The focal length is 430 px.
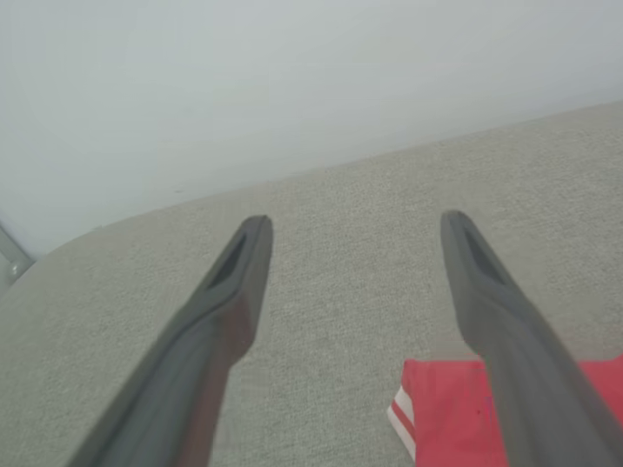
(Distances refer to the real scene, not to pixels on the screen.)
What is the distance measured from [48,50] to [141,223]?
26.5cm

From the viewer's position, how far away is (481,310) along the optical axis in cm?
7.7

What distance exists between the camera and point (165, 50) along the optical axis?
0.548 m

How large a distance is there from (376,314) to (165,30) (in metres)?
0.452

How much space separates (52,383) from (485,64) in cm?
57.1

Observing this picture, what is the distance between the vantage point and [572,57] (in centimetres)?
52.4

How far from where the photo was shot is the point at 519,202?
0.320 m

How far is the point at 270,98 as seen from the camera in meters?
0.583

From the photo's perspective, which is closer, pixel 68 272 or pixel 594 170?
pixel 594 170

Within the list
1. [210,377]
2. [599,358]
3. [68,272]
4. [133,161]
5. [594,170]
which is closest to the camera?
[210,377]

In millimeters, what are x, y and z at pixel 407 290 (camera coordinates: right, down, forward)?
(66, 39, 287)

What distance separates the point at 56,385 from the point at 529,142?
445 millimetres

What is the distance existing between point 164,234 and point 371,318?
0.859 feet

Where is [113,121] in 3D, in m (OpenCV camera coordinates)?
(-0.267, -0.154, 0.614)

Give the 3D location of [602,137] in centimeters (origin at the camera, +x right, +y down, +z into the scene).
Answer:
(27.4, -8.9, 35.8)

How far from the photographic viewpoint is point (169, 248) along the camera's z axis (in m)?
0.428

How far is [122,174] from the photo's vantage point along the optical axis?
67.0 cm

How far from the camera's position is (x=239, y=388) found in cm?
27.3

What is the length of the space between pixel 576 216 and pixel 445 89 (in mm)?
333

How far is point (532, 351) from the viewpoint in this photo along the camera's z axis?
0.065 meters

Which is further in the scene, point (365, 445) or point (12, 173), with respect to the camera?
point (12, 173)

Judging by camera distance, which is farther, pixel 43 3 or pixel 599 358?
pixel 43 3

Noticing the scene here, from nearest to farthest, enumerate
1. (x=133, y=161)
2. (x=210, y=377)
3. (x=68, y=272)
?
(x=210, y=377) → (x=68, y=272) → (x=133, y=161)
